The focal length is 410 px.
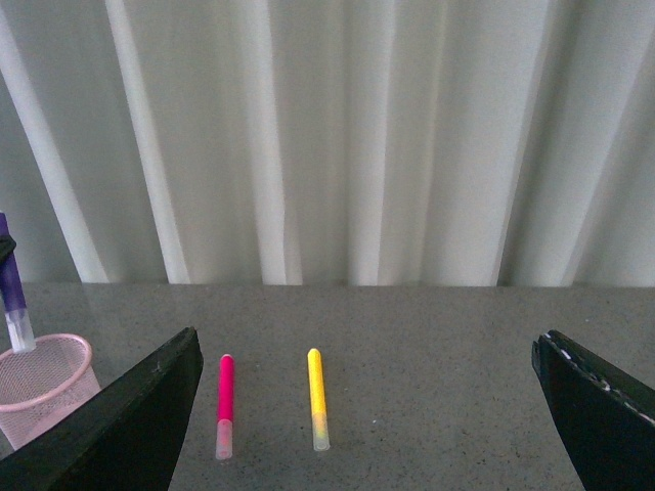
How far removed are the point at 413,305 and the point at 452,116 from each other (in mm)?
270

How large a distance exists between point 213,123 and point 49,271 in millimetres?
406

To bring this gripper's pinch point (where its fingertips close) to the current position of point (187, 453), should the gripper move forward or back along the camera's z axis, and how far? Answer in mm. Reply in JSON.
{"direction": "forward", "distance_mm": 289}

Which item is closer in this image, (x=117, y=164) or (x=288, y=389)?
(x=288, y=389)

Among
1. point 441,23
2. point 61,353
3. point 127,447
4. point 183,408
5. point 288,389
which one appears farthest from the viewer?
point 441,23

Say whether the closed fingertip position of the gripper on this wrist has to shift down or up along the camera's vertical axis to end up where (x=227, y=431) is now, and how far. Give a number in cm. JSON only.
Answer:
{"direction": "down", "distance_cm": 15.7}

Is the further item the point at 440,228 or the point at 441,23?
the point at 440,228

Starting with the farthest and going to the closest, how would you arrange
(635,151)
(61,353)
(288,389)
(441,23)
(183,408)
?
(635,151)
(441,23)
(288,389)
(61,353)
(183,408)

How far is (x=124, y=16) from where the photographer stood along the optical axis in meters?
0.456

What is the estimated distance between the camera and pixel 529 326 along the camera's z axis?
551 millimetres

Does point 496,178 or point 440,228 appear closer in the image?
point 496,178

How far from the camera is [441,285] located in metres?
0.641

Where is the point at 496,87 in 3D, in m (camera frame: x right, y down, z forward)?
(0.211, -0.204, 0.505)

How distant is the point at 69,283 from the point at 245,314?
31.4cm

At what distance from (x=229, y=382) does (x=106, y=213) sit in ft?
1.162

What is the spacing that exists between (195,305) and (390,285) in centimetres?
30.4

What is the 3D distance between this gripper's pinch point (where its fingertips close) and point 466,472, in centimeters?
34.7

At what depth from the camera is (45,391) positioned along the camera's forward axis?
0.392 m

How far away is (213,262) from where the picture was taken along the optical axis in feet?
2.204

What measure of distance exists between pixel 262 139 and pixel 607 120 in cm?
43.8

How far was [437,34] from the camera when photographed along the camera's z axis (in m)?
0.501

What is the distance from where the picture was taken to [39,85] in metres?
0.502

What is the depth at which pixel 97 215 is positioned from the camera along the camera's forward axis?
61.6cm

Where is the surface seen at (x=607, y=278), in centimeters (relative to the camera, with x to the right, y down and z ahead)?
(45.6, 4.6, 65.8)

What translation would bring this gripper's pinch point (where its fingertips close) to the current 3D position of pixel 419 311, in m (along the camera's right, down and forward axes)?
(0.123, 0.065, 0.485)

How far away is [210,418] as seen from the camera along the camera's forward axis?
16.68 inches

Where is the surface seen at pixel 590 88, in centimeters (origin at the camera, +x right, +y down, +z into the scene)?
(33.0, -20.4, 50.8)
